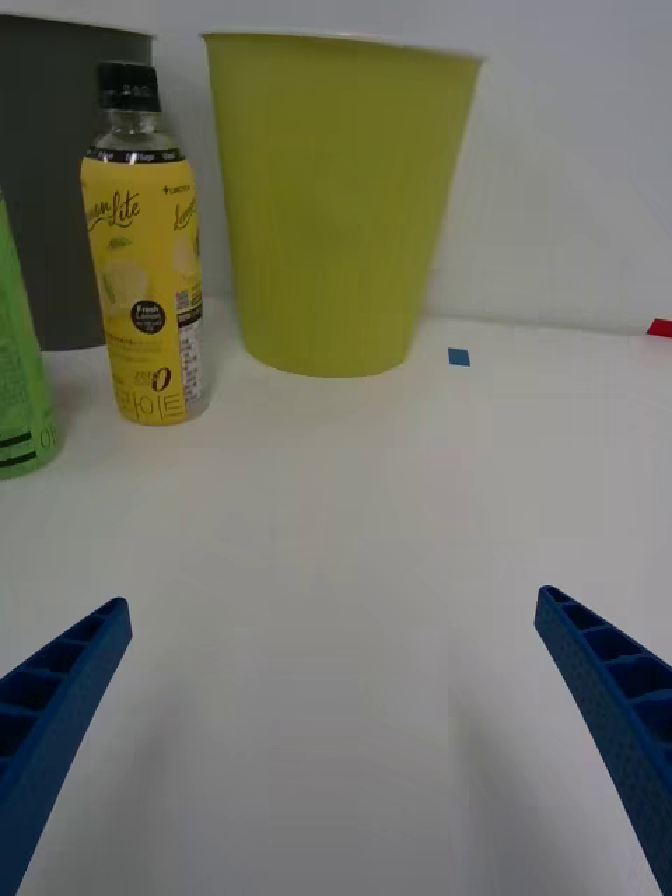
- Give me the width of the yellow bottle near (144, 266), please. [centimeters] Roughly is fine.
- 6cm
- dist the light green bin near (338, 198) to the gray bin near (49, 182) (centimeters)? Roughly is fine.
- 21cm
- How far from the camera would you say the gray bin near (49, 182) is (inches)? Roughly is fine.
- 15in
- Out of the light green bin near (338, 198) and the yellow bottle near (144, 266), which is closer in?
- the yellow bottle
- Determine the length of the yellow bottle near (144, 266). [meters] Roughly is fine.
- 0.21m
